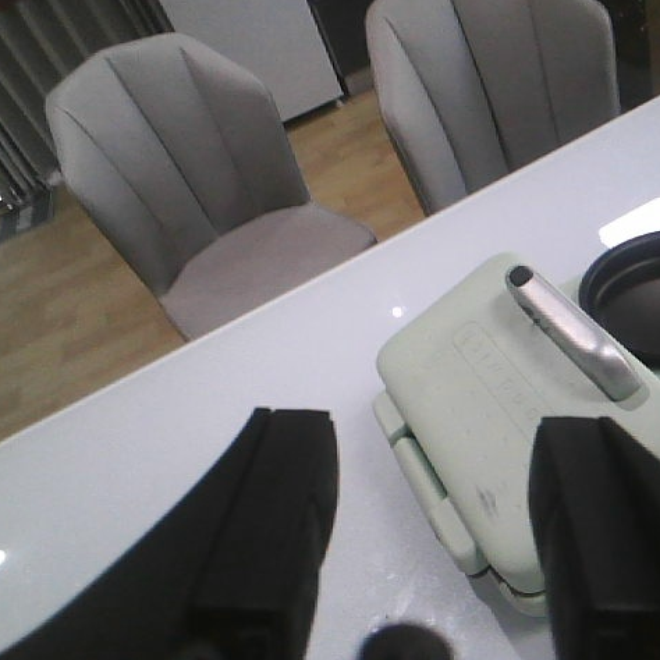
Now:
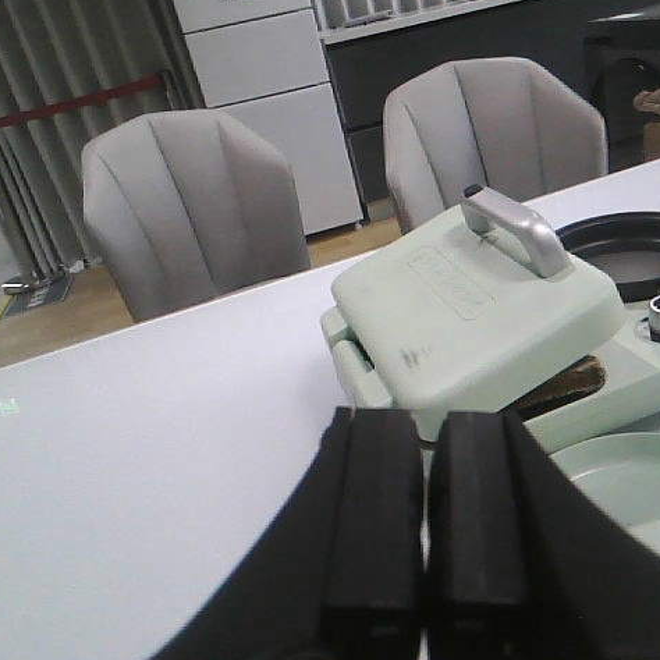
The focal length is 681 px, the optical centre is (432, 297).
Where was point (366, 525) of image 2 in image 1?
on the gripper
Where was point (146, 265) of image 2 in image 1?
[141, 222]
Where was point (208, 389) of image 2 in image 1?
hidden
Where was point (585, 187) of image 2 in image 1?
[602, 133]
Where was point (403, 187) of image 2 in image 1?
[399, 122]
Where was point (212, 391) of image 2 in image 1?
hidden
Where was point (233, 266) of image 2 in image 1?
[228, 204]
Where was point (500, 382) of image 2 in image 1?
hidden
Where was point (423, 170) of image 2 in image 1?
[419, 97]
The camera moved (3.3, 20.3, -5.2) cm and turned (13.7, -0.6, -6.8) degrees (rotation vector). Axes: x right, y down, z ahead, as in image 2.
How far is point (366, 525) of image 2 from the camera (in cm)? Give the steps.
Same point in image 1: it moves with the camera, so can't triangulate
Depth ≈ 8.3 cm
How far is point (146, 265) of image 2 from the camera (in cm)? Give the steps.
Same point in image 1: (141, 222)
Lens distortion: small
Without the rotation = (141, 222) rotated by (-13.7, 0.6, 6.8) degrees = (152, 352)
Shift in y = 352 − 265 = 87 px
Pixels from centre = 352 − 297 = 55 px
Depth = (focal length × move down − pixels from centre × move ahead) ÷ shift = (681 × 20.3 − 55 × (-5.2)) ÷ 87 = (13824.3 − (-286)) ÷ 87 = 14110.3 ÷ 87 = 162.2 cm
